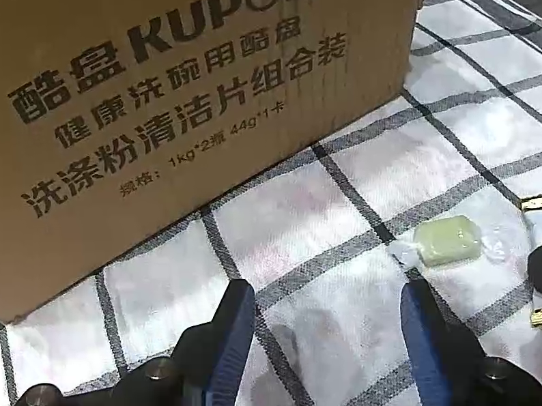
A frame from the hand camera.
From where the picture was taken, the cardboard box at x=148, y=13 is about 102 mm away.
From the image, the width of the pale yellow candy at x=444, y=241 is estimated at 18 mm.
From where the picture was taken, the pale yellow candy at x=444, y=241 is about 159 mm away.
